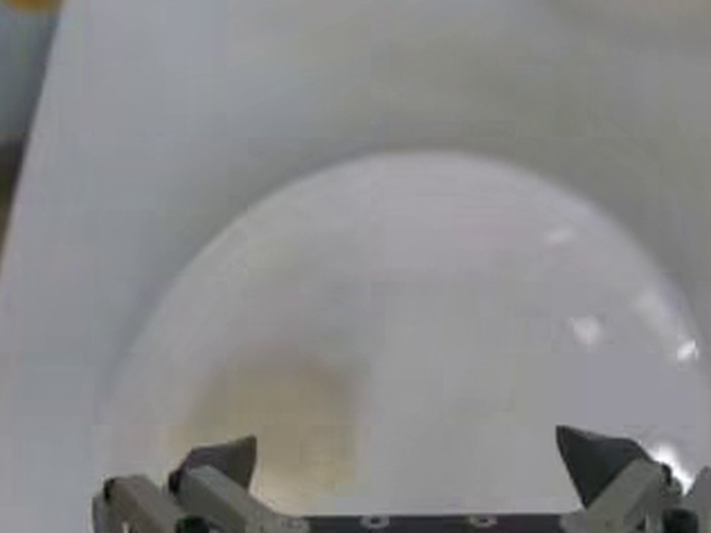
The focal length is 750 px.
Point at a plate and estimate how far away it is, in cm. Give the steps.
Position in the image: (417, 302)
Opposite edges: (140, 333), (696, 333)
Apparent span = 696 - 140 = 556 px
Actual span ~ 28.2 cm
Distance = focal length * actual span / apparent span = 750 * 28.2 / 556 = 38.0 cm
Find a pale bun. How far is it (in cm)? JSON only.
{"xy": [268, 408], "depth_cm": 37.0}
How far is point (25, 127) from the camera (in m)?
0.886
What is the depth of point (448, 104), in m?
0.392
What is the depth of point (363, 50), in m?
0.384
